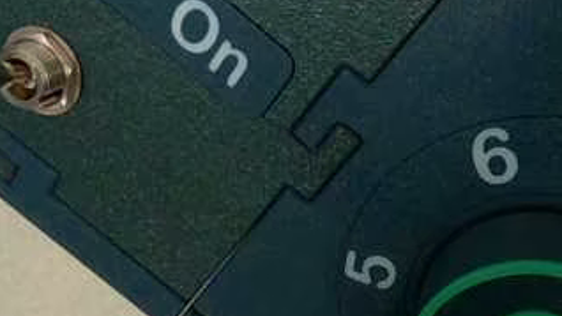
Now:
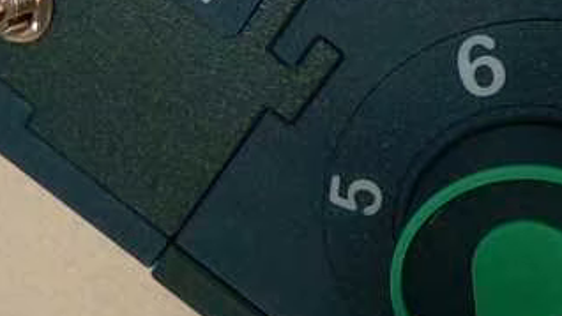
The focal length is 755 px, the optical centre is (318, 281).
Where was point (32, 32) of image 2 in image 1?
[61, 106]
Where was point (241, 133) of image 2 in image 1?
[260, 208]
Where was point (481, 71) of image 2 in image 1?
[495, 161]
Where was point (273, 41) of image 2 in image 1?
[294, 124]
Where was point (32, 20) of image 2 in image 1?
[62, 96]
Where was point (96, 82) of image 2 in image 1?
[121, 154]
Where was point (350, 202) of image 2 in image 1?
[365, 276]
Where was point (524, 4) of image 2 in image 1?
[537, 102]
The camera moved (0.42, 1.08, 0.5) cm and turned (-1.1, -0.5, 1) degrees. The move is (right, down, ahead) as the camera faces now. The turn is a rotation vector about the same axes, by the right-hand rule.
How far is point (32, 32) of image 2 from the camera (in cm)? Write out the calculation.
Same point in image 1: (61, 106)
Lens distortion: small
With the camera's turn undone = (61, 106) rotated by (1.1, 0.5, -1) degrees = (64, 96)
Shift in y = 96 - 32 = 64 px
Pixels from centre = 96 - 281 = -185 px
Depth = (focal length * move down - pixels from centre * move ahead) / shift = (755 * 1.08 - (-185) * 0.5) / 64 = (815.4 - (-92.5)) / 64 = 907.9 / 64 = 14.2 cm
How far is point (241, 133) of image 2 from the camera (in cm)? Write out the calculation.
Same point in image 1: (260, 208)
Lens distortion: small
With the camera's turn undone = (260, 208) rotated by (1.1, 0.5, -1) degrees = (265, 194)
Shift in y = 194 - 133 = 61 px
Pixels from centre = 194 - 281 = -87 px
Depth = (focal length * move down - pixels from centre * move ahead) / shift = (755 * 1.08 - (-87) * 0.5) / 61 = (815.4 - (-43.5)) / 61 = 858.9 / 61 = 14.1 cm
